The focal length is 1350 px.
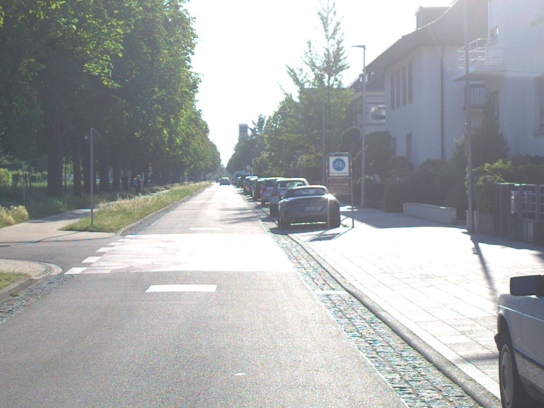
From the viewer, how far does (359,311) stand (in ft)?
53.7

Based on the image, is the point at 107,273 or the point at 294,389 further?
the point at 107,273

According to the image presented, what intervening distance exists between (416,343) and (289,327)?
1.57 meters

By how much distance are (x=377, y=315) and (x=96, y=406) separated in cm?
707

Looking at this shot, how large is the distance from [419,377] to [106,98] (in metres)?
57.5

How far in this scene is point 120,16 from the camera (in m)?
47.6

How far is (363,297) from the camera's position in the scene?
58.8 feet

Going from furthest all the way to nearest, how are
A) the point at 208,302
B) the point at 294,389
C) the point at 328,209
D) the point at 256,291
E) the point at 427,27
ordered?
1. the point at 427,27
2. the point at 328,209
3. the point at 256,291
4. the point at 208,302
5. the point at 294,389

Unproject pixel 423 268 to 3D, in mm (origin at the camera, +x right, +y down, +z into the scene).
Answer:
(2450, 1031, 21942)

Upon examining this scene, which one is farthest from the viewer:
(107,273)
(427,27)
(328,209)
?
(427,27)

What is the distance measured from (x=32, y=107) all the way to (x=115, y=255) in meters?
25.3

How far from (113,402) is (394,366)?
9.36 ft

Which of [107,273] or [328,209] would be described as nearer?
[107,273]

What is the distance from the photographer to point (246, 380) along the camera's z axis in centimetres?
1025

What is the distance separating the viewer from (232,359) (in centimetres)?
1154

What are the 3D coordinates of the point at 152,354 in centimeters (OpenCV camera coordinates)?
(-105, 131, 1186)

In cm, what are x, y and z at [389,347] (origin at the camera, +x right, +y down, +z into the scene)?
(110, 133, 1262)

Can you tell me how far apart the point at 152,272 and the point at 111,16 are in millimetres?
28689

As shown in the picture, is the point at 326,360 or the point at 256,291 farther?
the point at 256,291

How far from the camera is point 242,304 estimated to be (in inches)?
656

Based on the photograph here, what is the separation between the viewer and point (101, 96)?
7311 cm

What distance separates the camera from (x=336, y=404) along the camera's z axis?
30.3ft

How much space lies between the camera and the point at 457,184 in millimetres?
45178
